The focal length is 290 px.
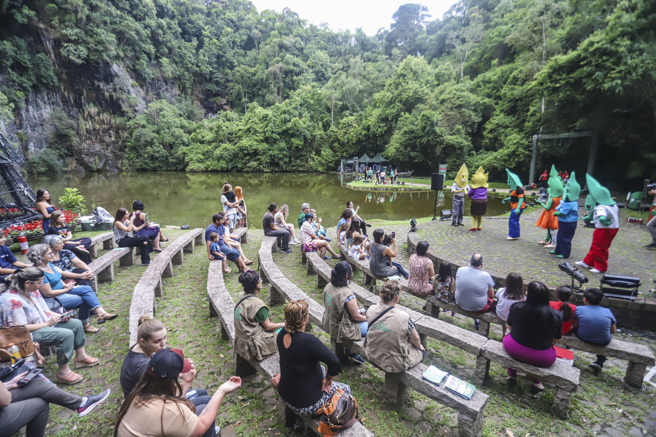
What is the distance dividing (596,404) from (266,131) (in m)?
39.7

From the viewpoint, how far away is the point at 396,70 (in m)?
34.2

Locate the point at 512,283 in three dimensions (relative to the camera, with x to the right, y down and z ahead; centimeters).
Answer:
(237, 84, 377)

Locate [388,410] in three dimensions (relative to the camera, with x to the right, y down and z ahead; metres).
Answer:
(0.60, 1.93, 2.95)

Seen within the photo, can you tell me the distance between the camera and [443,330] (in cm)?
351

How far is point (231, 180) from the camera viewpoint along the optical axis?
99.5 ft

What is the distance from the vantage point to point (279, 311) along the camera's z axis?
4.99 m

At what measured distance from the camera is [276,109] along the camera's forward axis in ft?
134

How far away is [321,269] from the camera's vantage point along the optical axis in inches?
219

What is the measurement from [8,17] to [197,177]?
2131cm

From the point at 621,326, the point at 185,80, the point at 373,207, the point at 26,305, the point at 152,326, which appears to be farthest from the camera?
the point at 185,80

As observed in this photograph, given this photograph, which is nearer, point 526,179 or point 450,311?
point 450,311

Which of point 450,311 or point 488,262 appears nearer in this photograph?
point 450,311

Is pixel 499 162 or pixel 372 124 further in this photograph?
pixel 372 124

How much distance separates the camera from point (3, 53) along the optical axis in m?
26.6

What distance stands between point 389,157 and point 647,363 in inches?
1207

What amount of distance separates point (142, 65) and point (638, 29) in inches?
1970

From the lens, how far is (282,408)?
8.94 ft

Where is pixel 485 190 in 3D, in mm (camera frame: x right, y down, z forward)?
(4929, -889, 9156)

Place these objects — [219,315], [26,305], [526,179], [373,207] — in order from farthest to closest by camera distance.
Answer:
1. [526,179]
2. [373,207]
3. [219,315]
4. [26,305]

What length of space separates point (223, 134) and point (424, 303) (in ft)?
130

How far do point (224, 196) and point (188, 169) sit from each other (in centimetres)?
3320

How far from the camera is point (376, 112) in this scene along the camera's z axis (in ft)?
115
